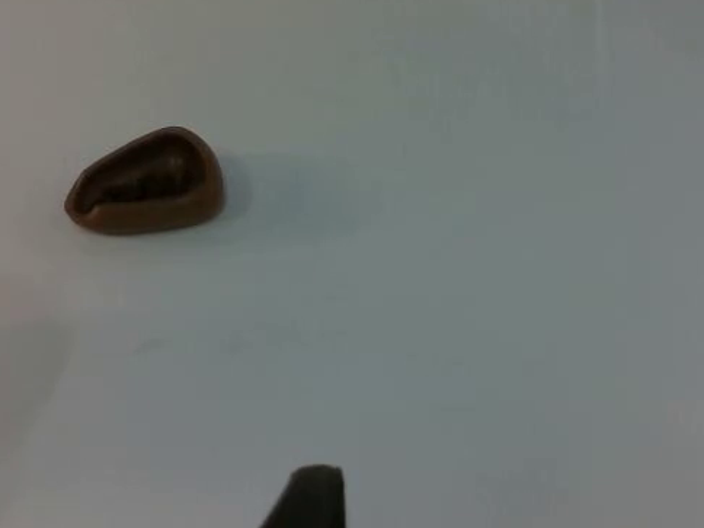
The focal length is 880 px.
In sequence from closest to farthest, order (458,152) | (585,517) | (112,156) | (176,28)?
(585,517) < (112,156) < (458,152) < (176,28)

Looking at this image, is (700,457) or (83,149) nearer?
(700,457)

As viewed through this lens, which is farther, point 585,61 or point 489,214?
point 585,61

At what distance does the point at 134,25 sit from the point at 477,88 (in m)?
0.276

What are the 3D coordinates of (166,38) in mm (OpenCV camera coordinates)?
(-141, -173, 692)

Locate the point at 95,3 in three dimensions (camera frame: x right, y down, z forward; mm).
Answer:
(-205, -209, 729)

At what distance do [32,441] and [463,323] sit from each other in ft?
0.758

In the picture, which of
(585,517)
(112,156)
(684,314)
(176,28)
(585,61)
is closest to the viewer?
(585,517)

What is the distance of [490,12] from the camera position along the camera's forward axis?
0.692 metres

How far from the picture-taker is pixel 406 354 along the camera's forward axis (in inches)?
18.66

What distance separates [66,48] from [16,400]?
0.323 metres

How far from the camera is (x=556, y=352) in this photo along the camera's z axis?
469mm

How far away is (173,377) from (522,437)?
0.185 m

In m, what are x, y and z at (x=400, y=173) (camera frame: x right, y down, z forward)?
(0.032, -0.058, 0.573)

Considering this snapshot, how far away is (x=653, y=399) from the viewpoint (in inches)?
17.53

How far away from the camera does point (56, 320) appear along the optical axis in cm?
50.6

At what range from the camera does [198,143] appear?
53.8cm

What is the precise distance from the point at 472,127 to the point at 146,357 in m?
0.267

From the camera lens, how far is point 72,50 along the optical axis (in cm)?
68.6

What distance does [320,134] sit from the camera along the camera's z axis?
60.4cm

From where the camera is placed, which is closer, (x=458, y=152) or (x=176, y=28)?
(x=458, y=152)

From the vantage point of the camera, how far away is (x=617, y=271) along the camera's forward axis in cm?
50.5

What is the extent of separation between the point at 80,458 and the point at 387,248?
0.206 metres
